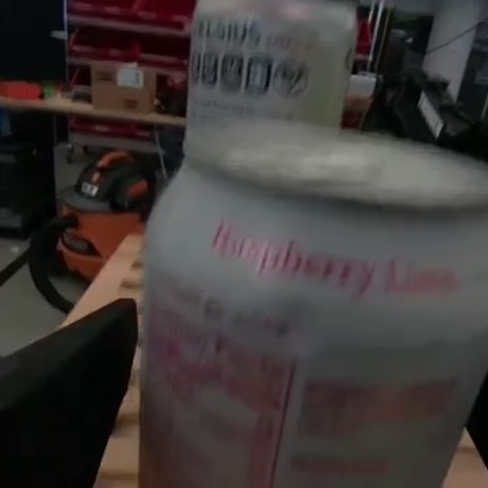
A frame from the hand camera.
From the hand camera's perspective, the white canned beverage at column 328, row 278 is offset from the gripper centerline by 3 centimeters up.
